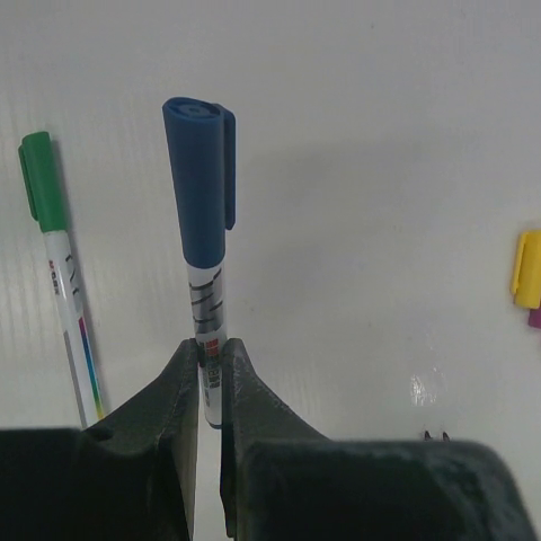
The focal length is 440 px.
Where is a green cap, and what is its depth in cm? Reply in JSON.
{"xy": [35, 151], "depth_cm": 18.2}
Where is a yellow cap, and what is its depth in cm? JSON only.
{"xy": [533, 242], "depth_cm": 22.0}
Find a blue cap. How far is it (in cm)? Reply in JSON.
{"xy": [198, 126], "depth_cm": 8.2}
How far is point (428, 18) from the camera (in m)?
0.212
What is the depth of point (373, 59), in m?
0.209
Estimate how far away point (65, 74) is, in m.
0.190
